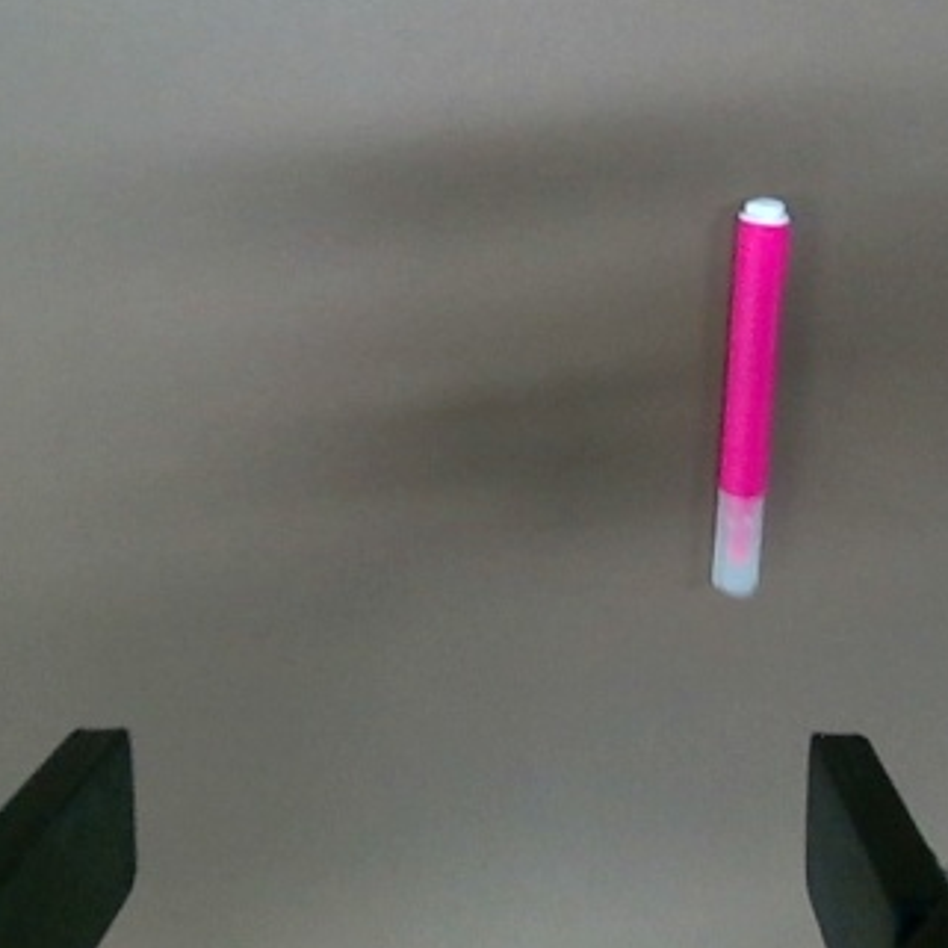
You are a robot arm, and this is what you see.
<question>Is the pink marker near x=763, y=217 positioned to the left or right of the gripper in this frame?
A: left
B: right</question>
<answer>B</answer>
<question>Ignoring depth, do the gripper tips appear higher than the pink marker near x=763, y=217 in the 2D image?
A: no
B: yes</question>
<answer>A</answer>
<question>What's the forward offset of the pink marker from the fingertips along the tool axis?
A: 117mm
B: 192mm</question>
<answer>B</answer>
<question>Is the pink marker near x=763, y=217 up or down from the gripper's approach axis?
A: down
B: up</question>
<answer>B</answer>
